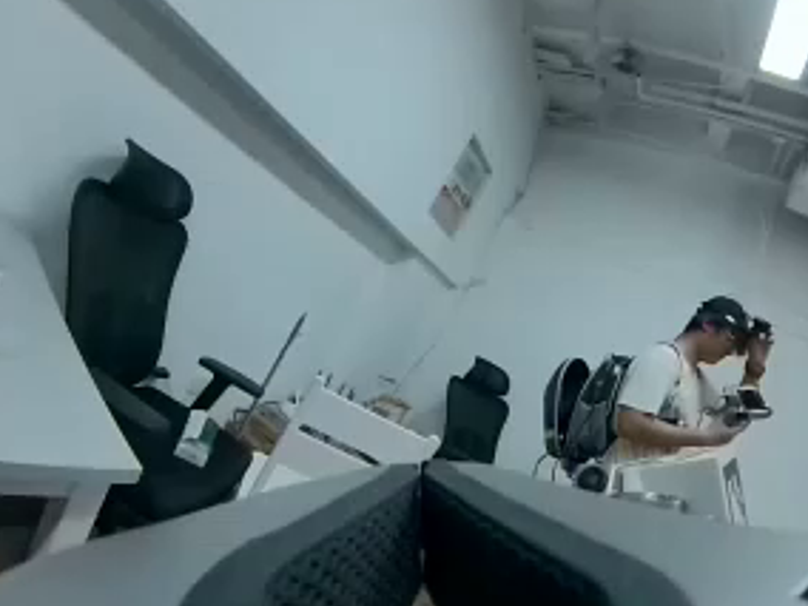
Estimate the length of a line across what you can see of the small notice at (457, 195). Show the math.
Real span ~ 52.3 cm
Edge pixels: (439, 226), (483, 152)
Span in the image = sqrt((483 - 439)**2 + (226 - 152)**2) = 86 px
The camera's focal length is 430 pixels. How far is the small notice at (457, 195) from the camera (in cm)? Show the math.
Depth = focal length * real span / span in the image = 430 * 52.3 / 86 = 261.5 cm
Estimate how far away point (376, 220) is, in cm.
211.0
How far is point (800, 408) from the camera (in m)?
1.909
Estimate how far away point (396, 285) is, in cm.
252.4
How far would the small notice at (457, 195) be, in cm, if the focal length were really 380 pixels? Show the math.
Depth = focal length * real span / span in the image = 380 * 52.3 / 86 = 231.1 cm
